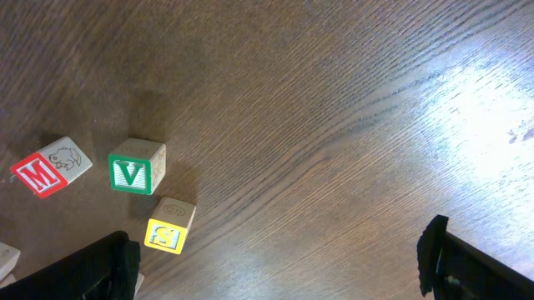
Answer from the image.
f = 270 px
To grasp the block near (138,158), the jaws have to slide left.
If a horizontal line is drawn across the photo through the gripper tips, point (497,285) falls below it.
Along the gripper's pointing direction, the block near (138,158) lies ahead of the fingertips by 0.096 metres.
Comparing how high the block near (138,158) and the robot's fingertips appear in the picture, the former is higher.
